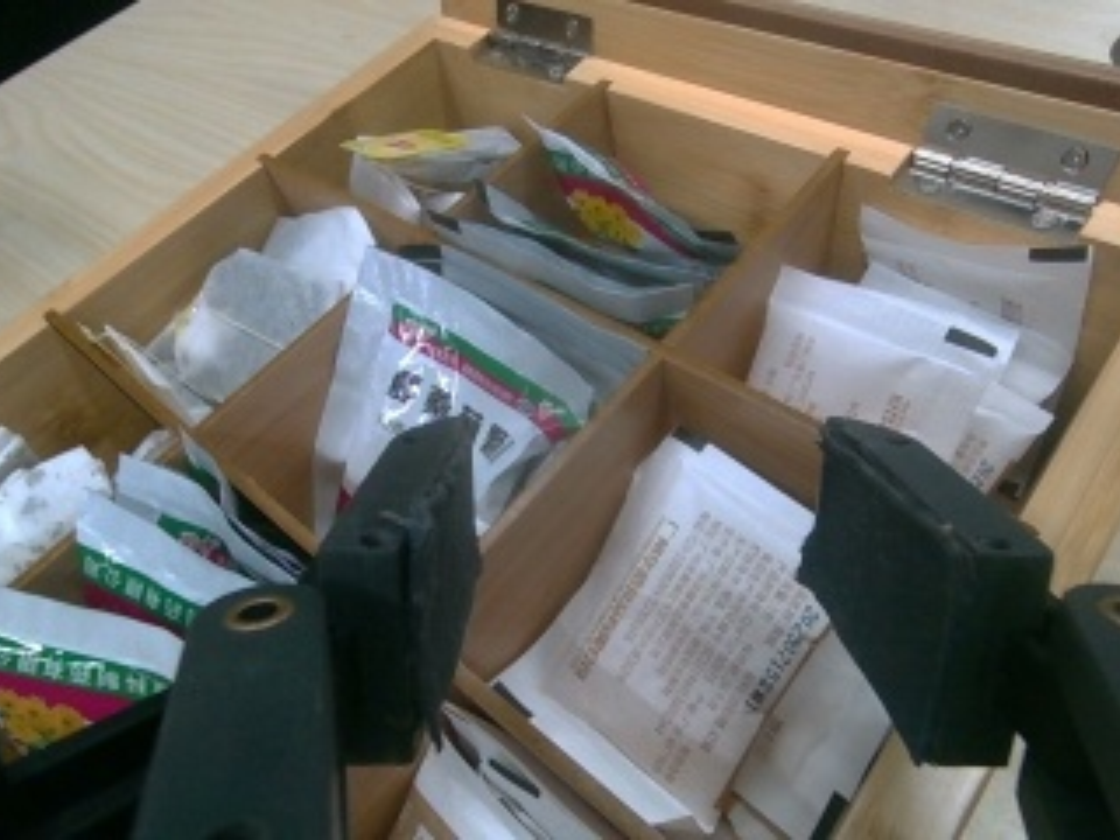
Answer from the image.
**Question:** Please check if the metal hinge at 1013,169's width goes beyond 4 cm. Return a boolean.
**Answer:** False

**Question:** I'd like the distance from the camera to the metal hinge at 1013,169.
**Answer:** 16.1 cm.

